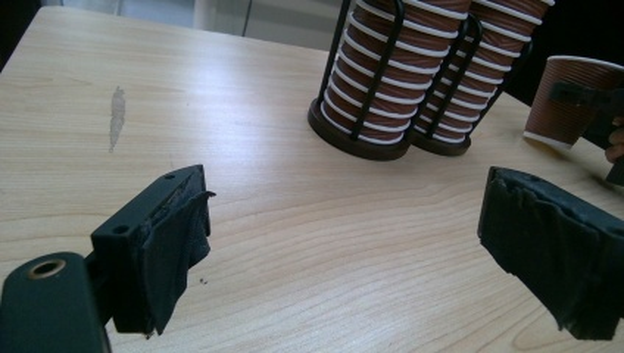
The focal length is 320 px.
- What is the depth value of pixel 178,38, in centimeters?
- Roughly 39.4 cm.
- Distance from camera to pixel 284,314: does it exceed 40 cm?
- No.
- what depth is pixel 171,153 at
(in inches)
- Roughly 8.7 in.
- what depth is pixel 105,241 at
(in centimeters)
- Roughly 6.1 cm.
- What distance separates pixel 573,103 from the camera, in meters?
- Roughly 0.403 m.
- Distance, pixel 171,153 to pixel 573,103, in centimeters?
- Roughly 47.3 cm.
